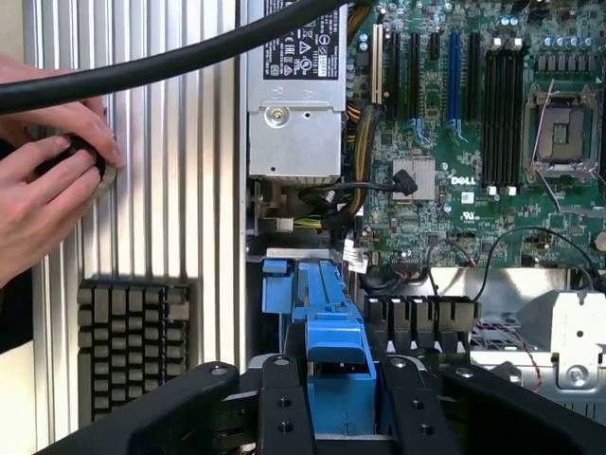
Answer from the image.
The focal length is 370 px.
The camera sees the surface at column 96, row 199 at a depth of 432 mm.
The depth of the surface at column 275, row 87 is 250 mm.
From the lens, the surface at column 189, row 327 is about 422 mm away.
